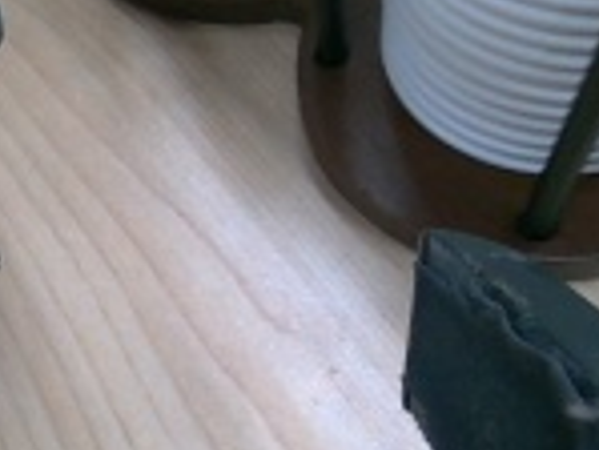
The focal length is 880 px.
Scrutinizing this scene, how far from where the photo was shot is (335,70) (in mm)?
221

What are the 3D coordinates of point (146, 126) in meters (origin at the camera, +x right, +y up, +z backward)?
(-0.041, 0.026, -0.230)

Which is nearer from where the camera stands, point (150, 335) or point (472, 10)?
point (472, 10)

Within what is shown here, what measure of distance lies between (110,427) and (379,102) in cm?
9.9

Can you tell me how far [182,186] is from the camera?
0.724ft

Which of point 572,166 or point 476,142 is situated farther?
point 476,142

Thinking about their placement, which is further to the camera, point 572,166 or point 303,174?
point 303,174

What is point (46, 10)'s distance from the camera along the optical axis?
251 mm

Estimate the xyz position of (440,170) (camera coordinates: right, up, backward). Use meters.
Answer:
(0.030, 0.012, -0.206)

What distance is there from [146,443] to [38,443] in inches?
0.99

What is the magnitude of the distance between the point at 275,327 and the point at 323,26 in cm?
7.1

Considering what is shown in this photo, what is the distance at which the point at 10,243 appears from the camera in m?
0.215

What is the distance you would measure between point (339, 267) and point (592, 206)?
5.4 cm

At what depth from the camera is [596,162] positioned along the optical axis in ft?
0.652

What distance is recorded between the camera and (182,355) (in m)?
0.199

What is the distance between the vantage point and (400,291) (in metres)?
0.205

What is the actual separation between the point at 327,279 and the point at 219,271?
0.083ft

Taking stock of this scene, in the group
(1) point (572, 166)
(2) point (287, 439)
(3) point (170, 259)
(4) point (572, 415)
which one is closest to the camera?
(4) point (572, 415)

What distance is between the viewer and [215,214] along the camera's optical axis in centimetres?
21.6

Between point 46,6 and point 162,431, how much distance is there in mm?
135

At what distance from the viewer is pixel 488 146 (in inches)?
7.91

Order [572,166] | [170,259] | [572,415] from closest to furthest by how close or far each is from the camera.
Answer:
[572,415], [572,166], [170,259]

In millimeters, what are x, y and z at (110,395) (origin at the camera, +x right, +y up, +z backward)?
(-43, -39, -195)
